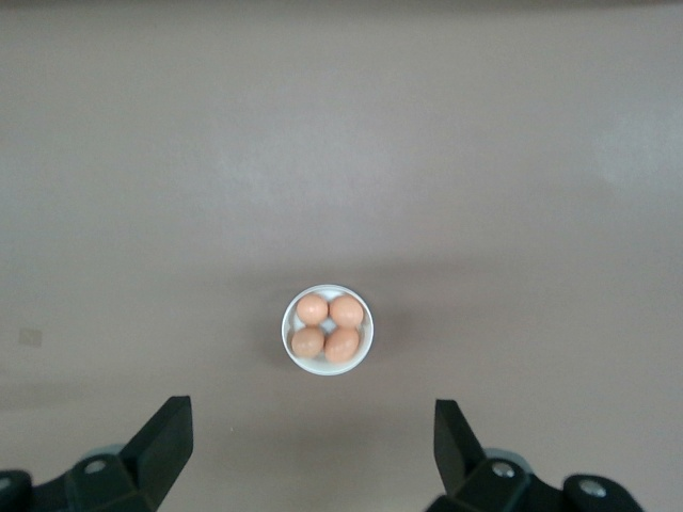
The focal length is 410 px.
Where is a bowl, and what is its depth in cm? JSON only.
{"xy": [318, 365], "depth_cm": 55.2}
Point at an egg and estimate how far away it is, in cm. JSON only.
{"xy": [343, 341], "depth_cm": 54.0}
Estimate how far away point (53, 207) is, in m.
0.546
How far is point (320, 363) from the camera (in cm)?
55.3
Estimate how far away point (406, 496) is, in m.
0.623
